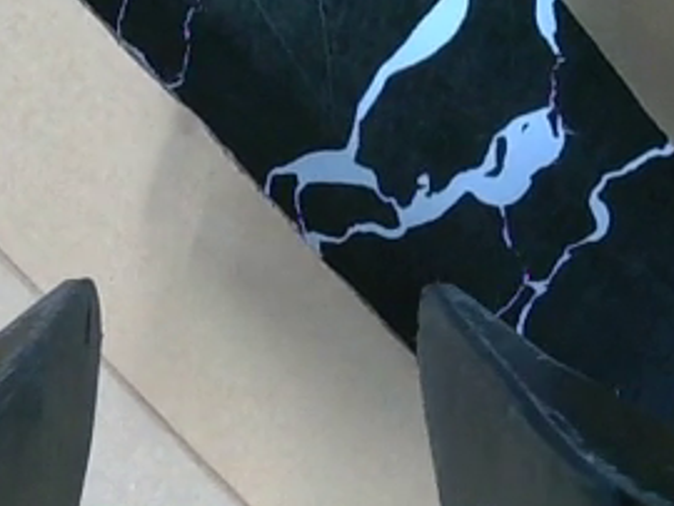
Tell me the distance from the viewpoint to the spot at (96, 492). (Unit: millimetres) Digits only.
204
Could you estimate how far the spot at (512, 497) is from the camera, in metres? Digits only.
0.10
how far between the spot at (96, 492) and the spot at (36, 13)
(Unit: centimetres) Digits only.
10
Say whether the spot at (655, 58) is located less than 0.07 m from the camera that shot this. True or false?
False
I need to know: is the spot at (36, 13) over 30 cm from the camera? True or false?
False
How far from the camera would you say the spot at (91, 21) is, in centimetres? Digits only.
18
